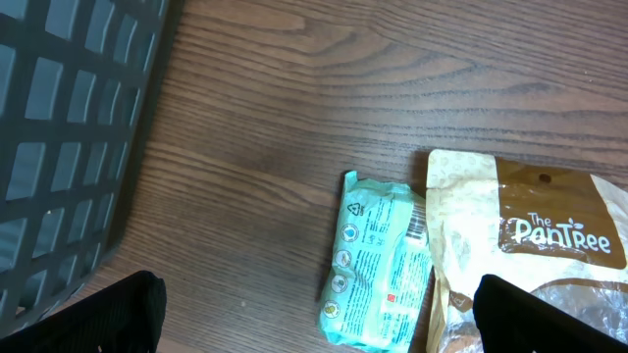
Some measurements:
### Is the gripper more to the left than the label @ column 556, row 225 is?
yes

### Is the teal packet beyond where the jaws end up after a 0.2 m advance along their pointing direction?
no

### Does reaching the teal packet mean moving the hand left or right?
right

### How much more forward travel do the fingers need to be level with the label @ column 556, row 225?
0.093 m

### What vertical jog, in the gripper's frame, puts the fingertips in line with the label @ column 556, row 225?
down 0.041 m

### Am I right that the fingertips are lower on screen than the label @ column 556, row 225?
yes

